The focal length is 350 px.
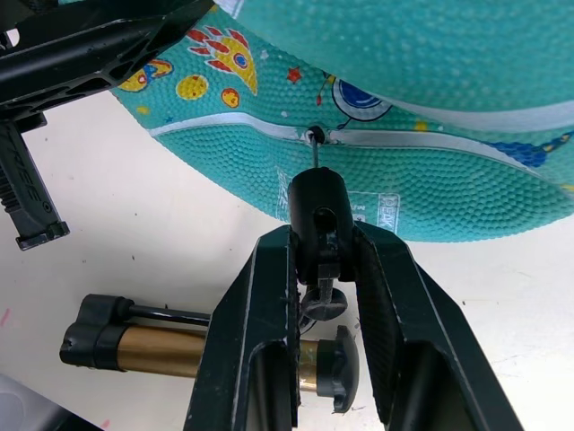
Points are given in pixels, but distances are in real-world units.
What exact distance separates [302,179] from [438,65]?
0.050 metres

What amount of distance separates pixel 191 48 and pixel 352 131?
0.209ft

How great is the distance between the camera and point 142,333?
0.742ft

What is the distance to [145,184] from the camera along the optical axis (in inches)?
9.41

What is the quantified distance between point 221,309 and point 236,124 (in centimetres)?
9.2

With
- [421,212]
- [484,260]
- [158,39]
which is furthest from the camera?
[484,260]

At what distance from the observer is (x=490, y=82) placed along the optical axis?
6.8cm

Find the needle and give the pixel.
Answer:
(316,154)

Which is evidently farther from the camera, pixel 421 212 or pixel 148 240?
pixel 148 240

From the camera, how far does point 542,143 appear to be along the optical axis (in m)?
0.079

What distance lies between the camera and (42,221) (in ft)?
0.386

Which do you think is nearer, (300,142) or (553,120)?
(553,120)

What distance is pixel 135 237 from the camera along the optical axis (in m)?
0.246

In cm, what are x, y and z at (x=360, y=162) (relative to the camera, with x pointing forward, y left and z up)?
(12.7, -2.7, 1.8)

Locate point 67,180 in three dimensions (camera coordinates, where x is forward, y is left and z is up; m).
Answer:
(0.248, 0.155, 0.023)

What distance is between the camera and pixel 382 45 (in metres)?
0.067

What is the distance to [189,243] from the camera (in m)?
0.239
